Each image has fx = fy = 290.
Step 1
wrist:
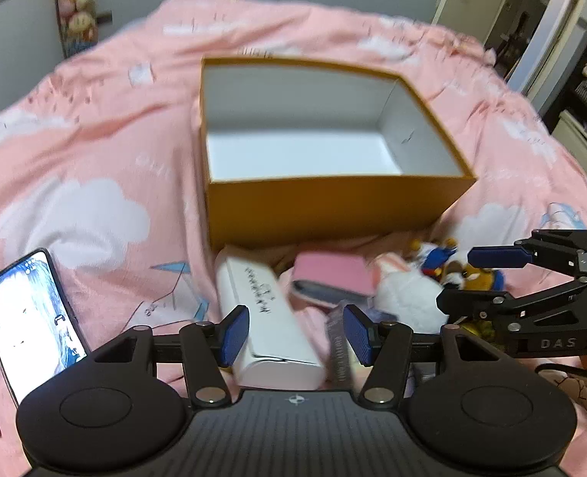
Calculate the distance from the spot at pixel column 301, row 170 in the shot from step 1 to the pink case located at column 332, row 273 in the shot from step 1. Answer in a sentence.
The straight-line distance between the spot at pixel column 301, row 170 in the shot from step 1 and the pink case located at column 332, row 273 in the shot from step 1 is 17.9 centimeters.

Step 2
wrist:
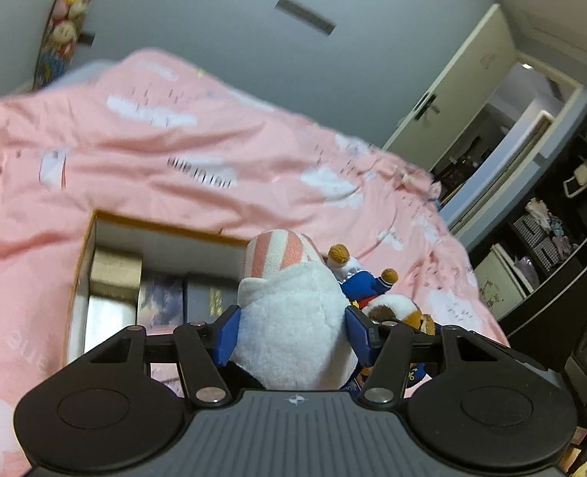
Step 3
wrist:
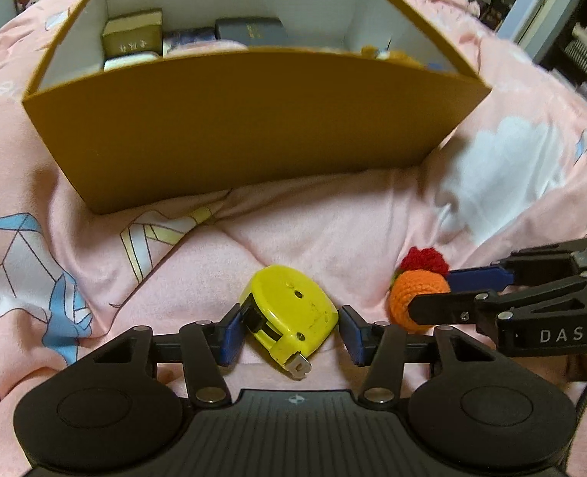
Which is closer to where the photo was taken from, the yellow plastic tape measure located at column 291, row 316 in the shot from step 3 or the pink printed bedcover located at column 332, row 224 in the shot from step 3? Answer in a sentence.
Between the yellow plastic tape measure located at column 291, row 316 in the shot from step 3 and the pink printed bedcover located at column 332, row 224 in the shot from step 3, the lens is nearest to the yellow plastic tape measure.

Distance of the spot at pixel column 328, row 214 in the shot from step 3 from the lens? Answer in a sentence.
Relative to the camera, the spot at pixel column 328, row 214 in the shot from step 3 sits at a depth of 20.2 centimeters.

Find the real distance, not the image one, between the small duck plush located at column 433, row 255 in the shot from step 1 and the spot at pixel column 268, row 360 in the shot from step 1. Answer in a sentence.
The vector from the small duck plush located at column 433, row 255 in the shot from step 1 to the spot at pixel column 268, row 360 in the shot from step 1 has a length of 23.7 centimeters.

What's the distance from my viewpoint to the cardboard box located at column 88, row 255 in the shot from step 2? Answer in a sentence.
The cardboard box located at column 88, row 255 in the shot from step 2 sits 22.6 centimeters from the camera.

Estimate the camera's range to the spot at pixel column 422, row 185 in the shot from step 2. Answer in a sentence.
The estimated depth of the spot at pixel column 422, row 185 in the shot from step 2 from the camera is 130.1 centimeters.

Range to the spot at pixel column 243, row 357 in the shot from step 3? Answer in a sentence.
The spot at pixel column 243, row 357 in the shot from step 3 has a depth from the camera of 14.3 centimeters.

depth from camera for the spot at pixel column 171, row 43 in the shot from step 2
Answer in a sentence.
The spot at pixel column 171, row 43 in the shot from step 2 appears at a camera distance of 138.6 centimeters.

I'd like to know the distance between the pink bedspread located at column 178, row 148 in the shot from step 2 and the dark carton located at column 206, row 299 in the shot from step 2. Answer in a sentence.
As the crow flies, the pink bedspread located at column 178, row 148 in the shot from step 2 to the dark carton located at column 206, row 299 in the shot from step 2 is 33.0 centimeters.

